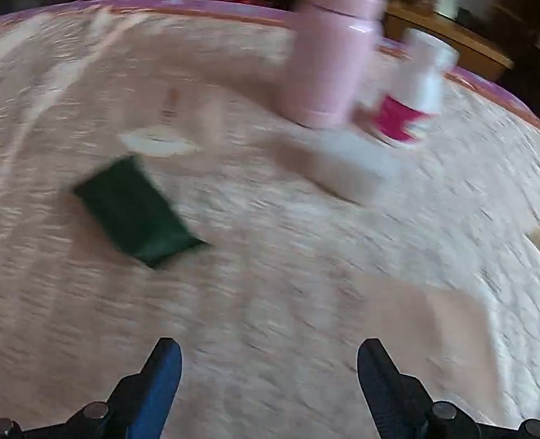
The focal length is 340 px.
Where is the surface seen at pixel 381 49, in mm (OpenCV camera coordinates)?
(175, -275, 471)

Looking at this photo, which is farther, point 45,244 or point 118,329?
point 45,244

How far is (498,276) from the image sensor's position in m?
0.224

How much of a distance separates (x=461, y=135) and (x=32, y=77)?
0.516 m

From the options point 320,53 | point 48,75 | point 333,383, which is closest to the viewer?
point 333,383

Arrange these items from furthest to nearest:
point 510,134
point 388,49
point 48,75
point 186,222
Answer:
point 388,49
point 510,134
point 48,75
point 186,222

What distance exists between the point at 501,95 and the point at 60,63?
2.321 ft

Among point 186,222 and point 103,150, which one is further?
point 103,150

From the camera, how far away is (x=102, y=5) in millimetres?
478

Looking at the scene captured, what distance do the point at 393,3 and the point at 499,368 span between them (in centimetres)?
132.0

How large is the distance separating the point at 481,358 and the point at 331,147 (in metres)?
0.177

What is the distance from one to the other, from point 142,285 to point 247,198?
0.297ft

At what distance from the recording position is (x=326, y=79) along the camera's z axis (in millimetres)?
256

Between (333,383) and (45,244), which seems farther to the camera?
(45,244)

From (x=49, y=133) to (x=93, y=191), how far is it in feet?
0.416

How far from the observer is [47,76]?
30.8 cm

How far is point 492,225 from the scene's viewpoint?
26.0 cm

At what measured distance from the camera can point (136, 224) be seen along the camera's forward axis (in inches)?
6.77

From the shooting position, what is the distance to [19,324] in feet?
0.487

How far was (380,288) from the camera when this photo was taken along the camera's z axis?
0.653ft

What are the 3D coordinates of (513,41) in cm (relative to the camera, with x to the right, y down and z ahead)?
(113.7, -88.6, 112.6)

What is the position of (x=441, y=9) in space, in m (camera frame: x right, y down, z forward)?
(0.710, -0.910, 1.090)

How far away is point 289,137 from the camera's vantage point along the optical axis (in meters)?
0.278
